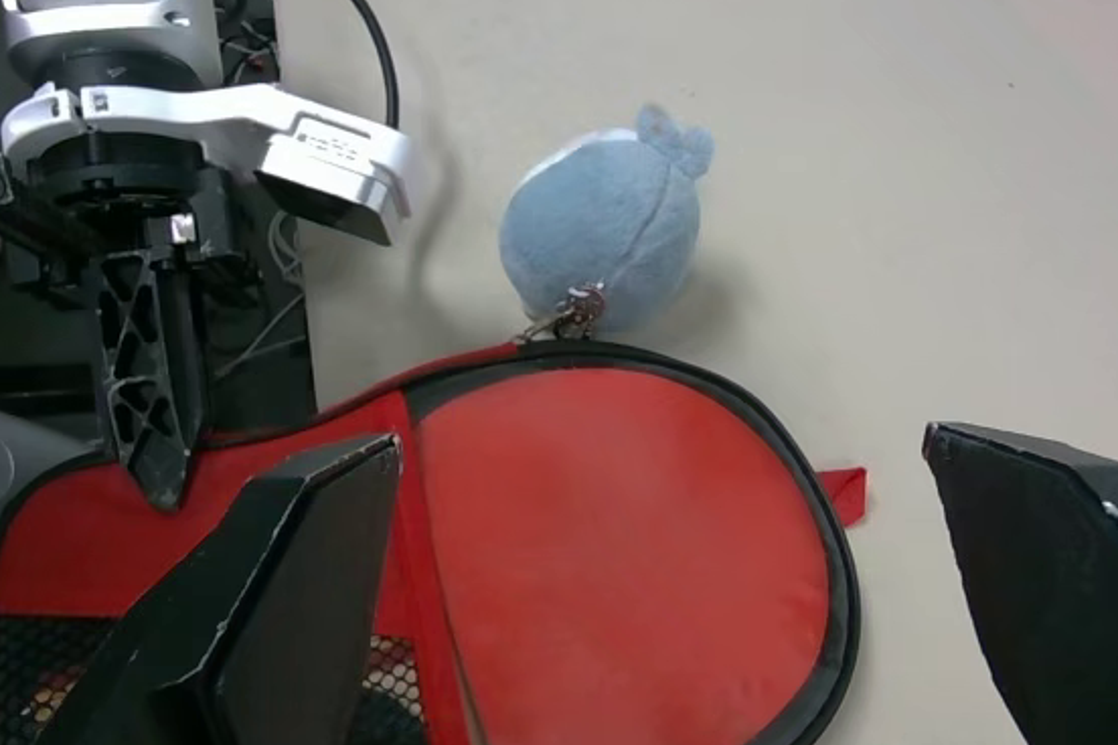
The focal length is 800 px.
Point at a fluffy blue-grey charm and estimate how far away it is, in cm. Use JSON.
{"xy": [602, 217], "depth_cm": 29.6}
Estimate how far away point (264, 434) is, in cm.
25.6
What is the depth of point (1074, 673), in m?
0.07
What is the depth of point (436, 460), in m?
0.28
